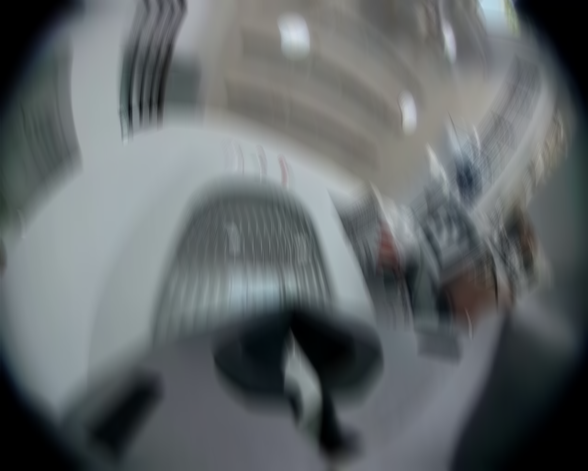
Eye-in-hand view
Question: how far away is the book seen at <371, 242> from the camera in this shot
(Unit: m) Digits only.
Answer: 0.241

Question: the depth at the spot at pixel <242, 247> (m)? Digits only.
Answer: 0.155

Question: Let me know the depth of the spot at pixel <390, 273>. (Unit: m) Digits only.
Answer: 0.172

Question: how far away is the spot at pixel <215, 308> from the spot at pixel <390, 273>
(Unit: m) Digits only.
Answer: 0.217

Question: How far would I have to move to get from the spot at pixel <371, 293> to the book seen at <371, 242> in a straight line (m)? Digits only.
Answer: 0.095

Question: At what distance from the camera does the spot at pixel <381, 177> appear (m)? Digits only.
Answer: 4.391

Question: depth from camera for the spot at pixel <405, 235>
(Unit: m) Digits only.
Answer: 0.453

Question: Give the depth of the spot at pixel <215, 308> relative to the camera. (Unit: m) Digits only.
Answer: 0.105

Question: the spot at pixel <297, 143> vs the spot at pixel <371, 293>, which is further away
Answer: spot at pixel <297, 143>

